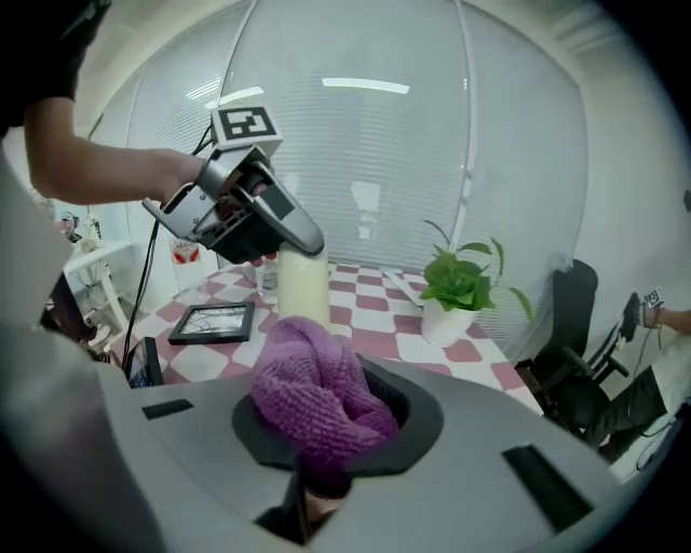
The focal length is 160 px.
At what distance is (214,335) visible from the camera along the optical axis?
232 millimetres

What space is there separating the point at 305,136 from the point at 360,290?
23.78 inches

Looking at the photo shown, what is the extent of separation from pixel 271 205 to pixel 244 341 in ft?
0.787

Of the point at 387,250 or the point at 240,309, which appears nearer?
the point at 240,309

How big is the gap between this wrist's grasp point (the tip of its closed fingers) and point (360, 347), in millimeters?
184

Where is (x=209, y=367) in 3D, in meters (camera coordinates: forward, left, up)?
(0.188, 0.202, -0.143)

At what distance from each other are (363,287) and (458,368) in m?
0.318

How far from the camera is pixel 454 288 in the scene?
9.48 inches

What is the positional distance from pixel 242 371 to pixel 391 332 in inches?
10.70

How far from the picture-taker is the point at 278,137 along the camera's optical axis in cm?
12.9

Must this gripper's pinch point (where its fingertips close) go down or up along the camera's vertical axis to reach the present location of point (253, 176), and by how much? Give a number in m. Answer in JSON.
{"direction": "up", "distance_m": 0.145}

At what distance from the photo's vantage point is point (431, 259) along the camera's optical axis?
65.7 cm

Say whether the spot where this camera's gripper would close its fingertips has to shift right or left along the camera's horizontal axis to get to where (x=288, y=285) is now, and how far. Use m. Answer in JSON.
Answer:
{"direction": "left", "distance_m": 0.050}

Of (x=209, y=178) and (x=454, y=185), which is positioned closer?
(x=209, y=178)

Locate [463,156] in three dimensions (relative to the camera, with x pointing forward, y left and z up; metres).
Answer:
(0.474, -0.478, 0.467)

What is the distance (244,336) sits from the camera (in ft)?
0.810

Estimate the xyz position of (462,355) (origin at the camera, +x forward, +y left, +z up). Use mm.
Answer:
(249, -227, -155)

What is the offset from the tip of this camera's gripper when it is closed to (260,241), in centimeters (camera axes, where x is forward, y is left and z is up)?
(9.1, 10.0, 9.5)

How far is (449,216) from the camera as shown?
22.73 inches

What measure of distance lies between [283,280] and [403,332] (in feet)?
0.857

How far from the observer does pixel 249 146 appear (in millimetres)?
114

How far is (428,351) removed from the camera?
0.864 ft

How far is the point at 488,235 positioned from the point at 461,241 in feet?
0.493

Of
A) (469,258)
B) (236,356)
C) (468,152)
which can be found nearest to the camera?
(236,356)

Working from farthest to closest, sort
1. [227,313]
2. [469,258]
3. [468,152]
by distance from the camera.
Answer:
[469,258] → [468,152] → [227,313]

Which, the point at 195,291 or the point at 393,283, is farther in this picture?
the point at 393,283

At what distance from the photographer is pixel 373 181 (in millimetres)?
562
